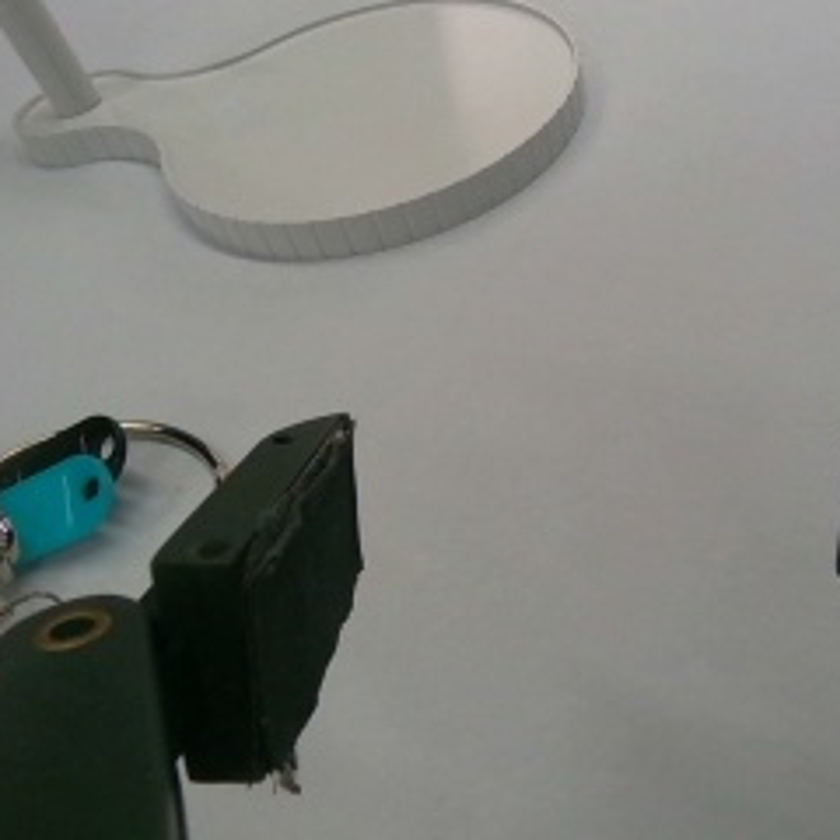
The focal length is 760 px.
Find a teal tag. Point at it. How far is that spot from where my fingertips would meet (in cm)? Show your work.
Where the fingertips would meet: pixel (594, 463), depth ≈ 11.2 cm
Teal tag: pixel (54, 505), depth ≈ 19.2 cm
Forward = object depth - fingertip depth = 19.2 - 11.2 = 8.0 cm
Right of the fingertips ≈ -13.0 cm
Down from the fingertips ≈ 1.5 cm
Total distance = √(forward² + right² + down²) = √(8.0² + (-13.0)² + 1.5²) = 15.3 cm
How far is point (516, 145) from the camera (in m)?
0.261
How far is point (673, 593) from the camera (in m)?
0.166
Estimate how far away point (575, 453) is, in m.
0.193
